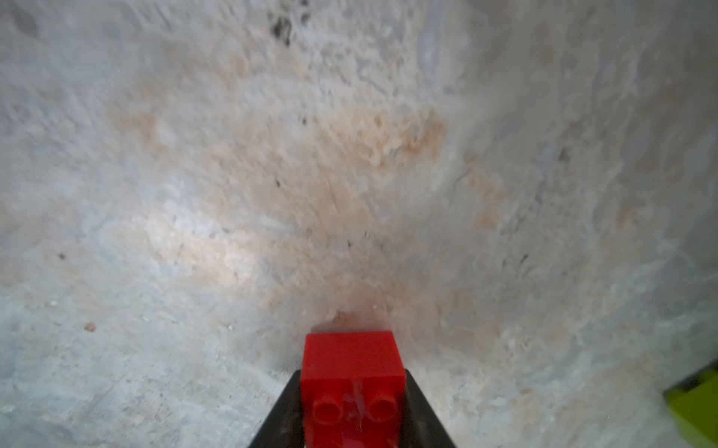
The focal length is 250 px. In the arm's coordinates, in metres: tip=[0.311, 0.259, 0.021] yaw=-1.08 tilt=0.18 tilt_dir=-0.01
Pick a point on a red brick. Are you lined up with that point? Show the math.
Red brick: pixel (352, 383)
Going straight down, the gripper lands at: (349, 380)
Offset right in the image ~ -0.001 m
Offset up in the image ~ 0.014 m
Image right, in the arm's axes = (cos(yaw), sin(yaw)) = (cos(-1.08), sin(-1.08)) = (0.471, -0.882)
Image up, in the arm's axes = (-sin(yaw), cos(yaw)) = (0.882, 0.471)
Move = offset right * image right + offset up * image up = -0.001 * (0.471, -0.882) + 0.014 * (0.882, 0.471) = (0.012, 0.007) m
Target = tip + move = (0.311, 0.259) + (0.012, 0.007) = (0.323, 0.266) m
Distance to move = sqrt(0.012**2 + 0.007**2) = 0.014 m
Lined up (within 0.02 m)? 0.014 < 0.02, so yes
